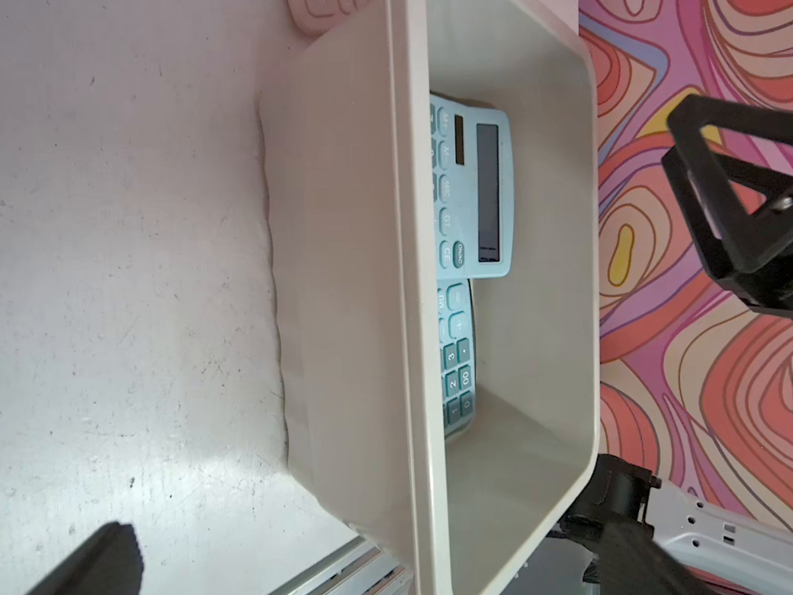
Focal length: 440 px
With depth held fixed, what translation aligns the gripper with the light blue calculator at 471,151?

right: 5.8 cm, up: 3.4 cm

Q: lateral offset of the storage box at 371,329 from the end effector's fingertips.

left: 1.0 cm

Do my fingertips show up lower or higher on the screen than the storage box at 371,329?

lower

